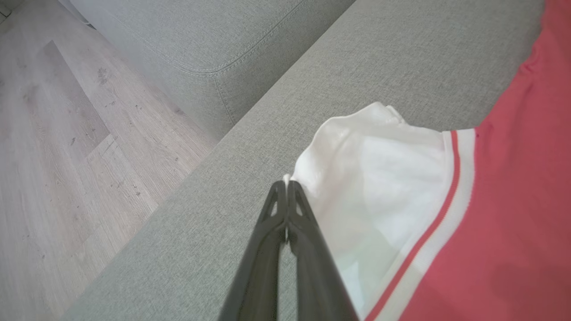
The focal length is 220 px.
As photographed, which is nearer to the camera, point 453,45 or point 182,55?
point 453,45

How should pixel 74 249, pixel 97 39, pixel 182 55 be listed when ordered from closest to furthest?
pixel 182 55 < pixel 74 249 < pixel 97 39

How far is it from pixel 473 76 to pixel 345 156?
12.5cm

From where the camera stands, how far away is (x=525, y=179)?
11.8 centimetres

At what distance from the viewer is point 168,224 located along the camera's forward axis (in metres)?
0.199

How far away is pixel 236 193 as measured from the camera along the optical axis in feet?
0.602

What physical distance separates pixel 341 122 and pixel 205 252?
5.55 inches

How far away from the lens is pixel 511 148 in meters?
0.125

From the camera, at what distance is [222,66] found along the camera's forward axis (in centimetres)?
31.1

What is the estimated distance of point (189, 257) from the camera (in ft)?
0.566

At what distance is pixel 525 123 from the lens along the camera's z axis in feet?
0.415

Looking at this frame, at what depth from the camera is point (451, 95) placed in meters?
0.160

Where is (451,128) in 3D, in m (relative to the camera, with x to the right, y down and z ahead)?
(0.117, -0.029, 0.151)

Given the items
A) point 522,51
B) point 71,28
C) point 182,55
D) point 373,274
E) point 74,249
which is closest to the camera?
point 373,274

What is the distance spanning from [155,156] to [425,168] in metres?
0.776

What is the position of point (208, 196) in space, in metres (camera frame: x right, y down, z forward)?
(-0.069, 0.024, 0.195)

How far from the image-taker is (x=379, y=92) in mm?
179

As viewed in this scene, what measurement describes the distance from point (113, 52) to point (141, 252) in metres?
1.259

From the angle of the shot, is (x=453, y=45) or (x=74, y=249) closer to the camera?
(x=453, y=45)

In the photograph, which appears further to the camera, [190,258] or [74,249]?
[74,249]

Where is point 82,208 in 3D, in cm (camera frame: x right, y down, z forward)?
(-69.0, 13.3, 71.2)

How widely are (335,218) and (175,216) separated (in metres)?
0.150

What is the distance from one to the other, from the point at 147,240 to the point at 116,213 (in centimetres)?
62.2
